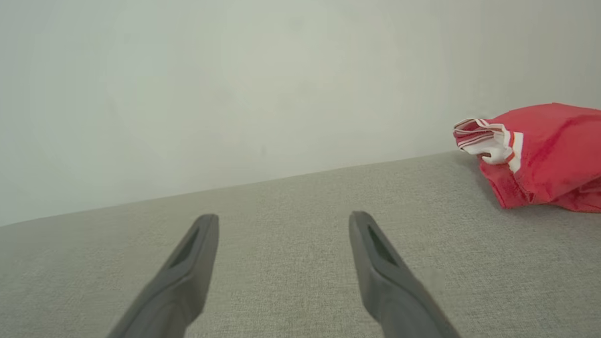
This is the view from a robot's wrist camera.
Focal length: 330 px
Question: Tell me if the garment at (589, 154) is nearer to the camera than 50 centimetres. (yes/no)
Answer: Yes.

Question: Where along the depth axis is the point at (488, 174), counting from the camera? Roughly is fine. Spell it out.
Answer: Thirty-two centimetres.

Question: Compute the depth of the point at (212, 66) in camera coordinates. Roughly is fine. Spell it out.
Answer: Sixty-one centimetres.

Question: How far is the point at (561, 131) from me, looking through this camera? Roughly is fine. Spell it out.
Answer: Twenty-nine centimetres.

Question: Checking: how far is the point at (19, 152) from the garment at (589, 154)? Roughly is fine. Spell it out.
Answer: Ninety-three centimetres.

Question: I want to know how far the point at (19, 152) is from the camera. Roughly is fine. Spell it out.
Answer: Sixty-nine centimetres.

Question: Which one's nearer, the point at (102, 326) or the point at (240, 49)?
Answer: The point at (102, 326).

